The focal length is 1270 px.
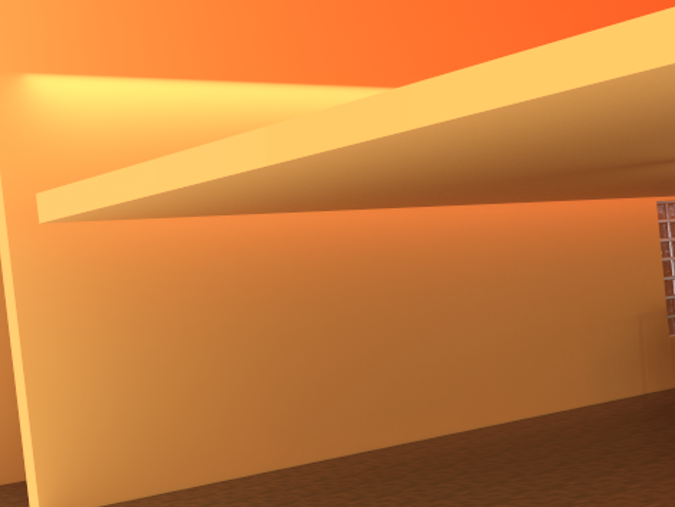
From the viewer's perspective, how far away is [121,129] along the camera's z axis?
26.8ft

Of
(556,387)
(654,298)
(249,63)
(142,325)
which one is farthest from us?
(654,298)

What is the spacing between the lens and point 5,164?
7.63 m

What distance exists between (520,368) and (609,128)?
197 inches

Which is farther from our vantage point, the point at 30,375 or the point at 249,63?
the point at 249,63

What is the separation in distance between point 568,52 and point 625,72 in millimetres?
252

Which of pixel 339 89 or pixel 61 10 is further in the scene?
pixel 339 89

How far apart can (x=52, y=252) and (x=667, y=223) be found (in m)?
6.19

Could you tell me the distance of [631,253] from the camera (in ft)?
37.1

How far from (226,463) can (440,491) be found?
1971 mm

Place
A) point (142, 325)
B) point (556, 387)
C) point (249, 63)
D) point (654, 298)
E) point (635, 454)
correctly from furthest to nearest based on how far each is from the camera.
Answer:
point (654, 298), point (556, 387), point (249, 63), point (142, 325), point (635, 454)

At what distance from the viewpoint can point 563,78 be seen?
4.29 meters

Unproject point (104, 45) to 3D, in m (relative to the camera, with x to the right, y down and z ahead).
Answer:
(-1.46, -1.30, 8.14)

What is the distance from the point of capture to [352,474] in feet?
26.3

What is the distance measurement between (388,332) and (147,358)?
206cm

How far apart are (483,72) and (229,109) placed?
4320 millimetres

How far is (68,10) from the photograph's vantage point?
8010 millimetres

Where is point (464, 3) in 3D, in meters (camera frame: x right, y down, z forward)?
(1.01, -1.97, 10.25)

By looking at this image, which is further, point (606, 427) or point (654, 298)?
point (654, 298)

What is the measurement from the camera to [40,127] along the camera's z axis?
7.81 m

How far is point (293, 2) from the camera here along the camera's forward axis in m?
9.15

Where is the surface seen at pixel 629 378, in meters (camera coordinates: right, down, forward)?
(2.59, 1.10, 11.16)

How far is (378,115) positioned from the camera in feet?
16.5
